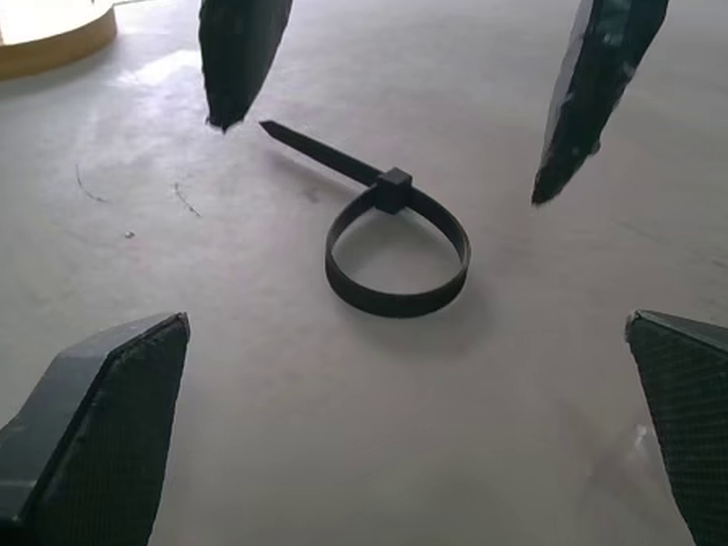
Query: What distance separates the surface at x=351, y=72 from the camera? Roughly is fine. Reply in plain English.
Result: The surface at x=351, y=72 is at a depth of 28 cm.
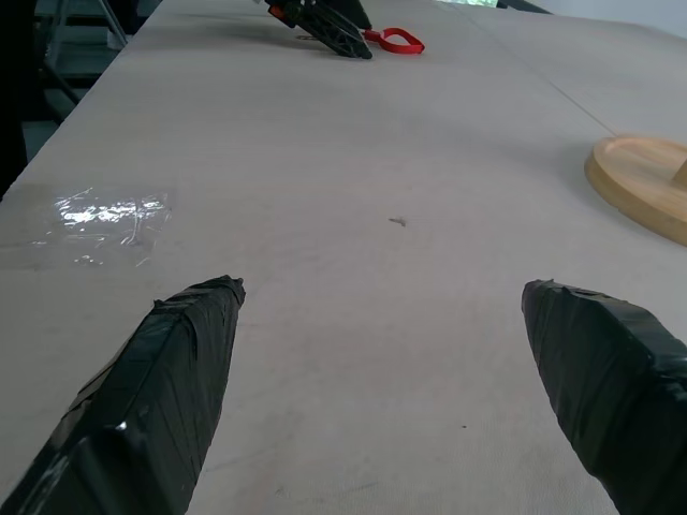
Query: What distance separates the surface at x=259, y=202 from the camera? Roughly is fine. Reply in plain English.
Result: The surface at x=259, y=202 is at a depth of 22 cm.
